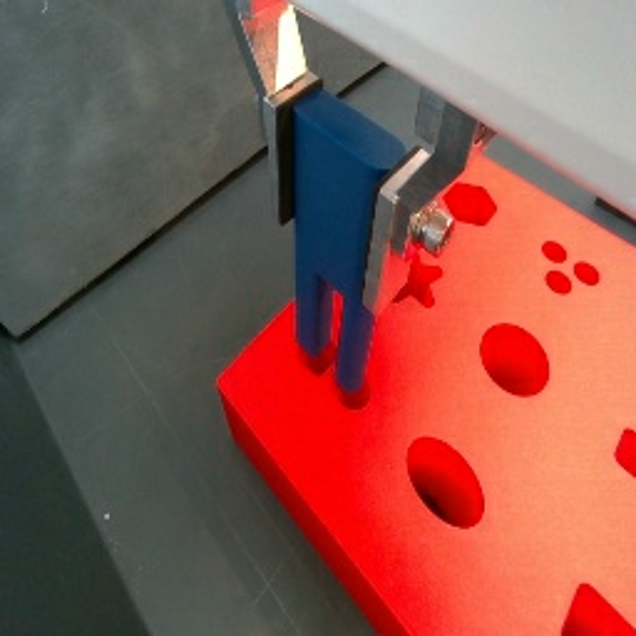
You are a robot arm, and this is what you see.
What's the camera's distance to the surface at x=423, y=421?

190 millimetres, roughly.

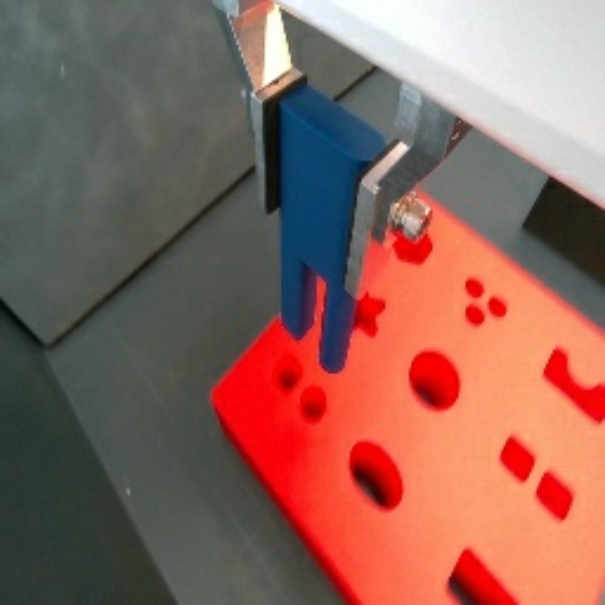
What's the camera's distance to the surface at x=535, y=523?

221 millimetres, roughly.

